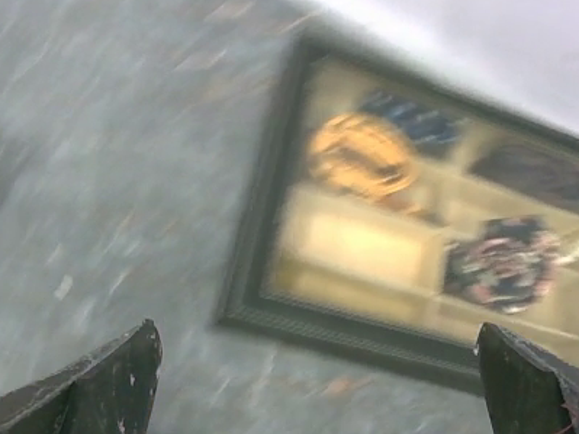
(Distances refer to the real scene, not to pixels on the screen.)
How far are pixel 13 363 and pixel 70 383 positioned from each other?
358 mm

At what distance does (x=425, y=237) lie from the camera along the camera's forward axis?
468mm

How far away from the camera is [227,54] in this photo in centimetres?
53.8

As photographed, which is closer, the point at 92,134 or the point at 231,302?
the point at 231,302

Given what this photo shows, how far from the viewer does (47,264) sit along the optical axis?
441mm

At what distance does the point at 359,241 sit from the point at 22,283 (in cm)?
25.7

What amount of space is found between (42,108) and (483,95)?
439mm

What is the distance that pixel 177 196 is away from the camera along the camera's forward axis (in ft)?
1.59

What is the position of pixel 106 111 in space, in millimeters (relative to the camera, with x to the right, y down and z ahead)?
(-152, -88, 492)

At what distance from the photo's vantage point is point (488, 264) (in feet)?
1.52

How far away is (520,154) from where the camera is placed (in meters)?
0.51

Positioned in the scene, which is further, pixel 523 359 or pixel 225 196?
pixel 225 196

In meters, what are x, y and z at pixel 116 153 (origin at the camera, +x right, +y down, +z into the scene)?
(-0.142, -0.052, 0.483)

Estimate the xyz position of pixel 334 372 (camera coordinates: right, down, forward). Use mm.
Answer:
(38, 130, 468)

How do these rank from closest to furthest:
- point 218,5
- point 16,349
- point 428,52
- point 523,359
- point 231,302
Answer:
point 523,359 → point 231,302 → point 16,349 → point 218,5 → point 428,52

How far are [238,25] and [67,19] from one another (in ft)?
0.49

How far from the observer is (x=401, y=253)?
0.46m

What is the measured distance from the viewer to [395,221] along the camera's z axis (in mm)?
461

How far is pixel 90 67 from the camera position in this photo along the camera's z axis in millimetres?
501

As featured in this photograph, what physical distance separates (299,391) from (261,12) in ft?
1.17

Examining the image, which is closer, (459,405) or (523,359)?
(523,359)

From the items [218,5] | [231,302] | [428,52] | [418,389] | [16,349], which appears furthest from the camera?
[428,52]

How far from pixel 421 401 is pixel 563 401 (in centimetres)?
41.4
